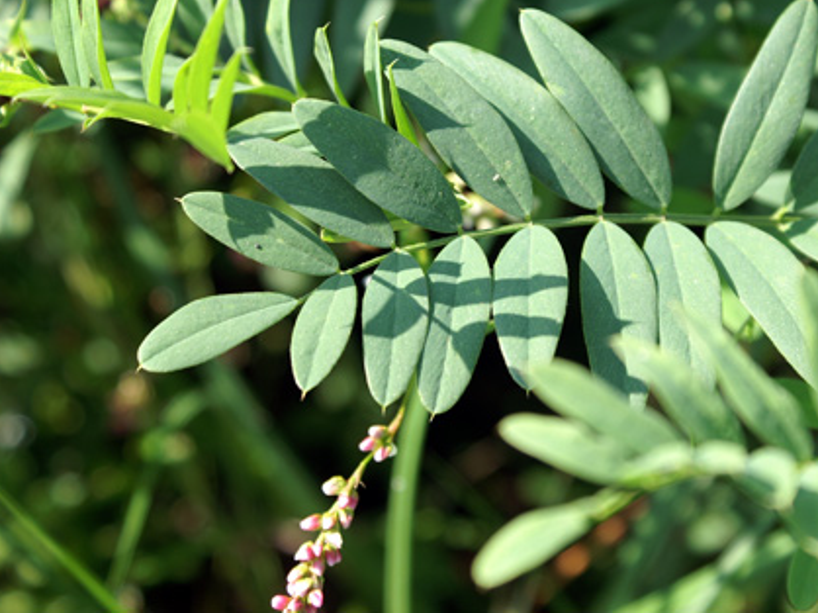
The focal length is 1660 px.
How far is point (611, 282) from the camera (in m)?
0.239
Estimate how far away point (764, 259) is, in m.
0.241
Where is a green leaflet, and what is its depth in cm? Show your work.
Position in the image: (768, 106)
Edges: (725, 210), (811, 0)
Size in pixels = √((811 − 725)² + (210 − 0)²) = 227 px
Physical size ≈ 3.4 cm
Depth = focal length × physical size / size in pixels = 1660 × 3.4 / 227 = 24.9 cm
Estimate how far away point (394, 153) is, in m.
0.235
